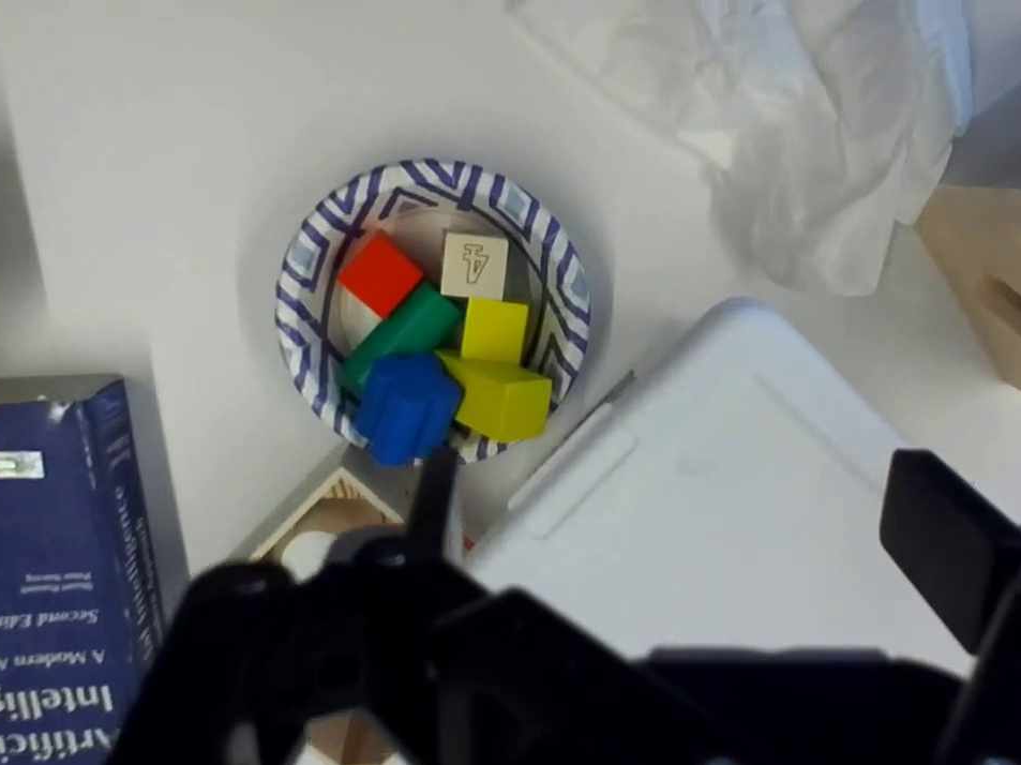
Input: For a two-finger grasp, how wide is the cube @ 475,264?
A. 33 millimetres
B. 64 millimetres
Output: A
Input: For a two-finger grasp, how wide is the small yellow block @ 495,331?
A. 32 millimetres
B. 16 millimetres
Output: A
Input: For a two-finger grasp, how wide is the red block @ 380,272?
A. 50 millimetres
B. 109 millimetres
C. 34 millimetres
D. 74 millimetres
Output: C
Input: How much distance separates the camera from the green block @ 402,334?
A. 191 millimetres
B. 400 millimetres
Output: B
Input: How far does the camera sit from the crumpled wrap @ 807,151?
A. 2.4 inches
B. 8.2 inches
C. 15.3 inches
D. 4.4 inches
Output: C
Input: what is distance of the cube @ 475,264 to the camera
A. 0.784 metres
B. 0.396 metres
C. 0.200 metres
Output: B
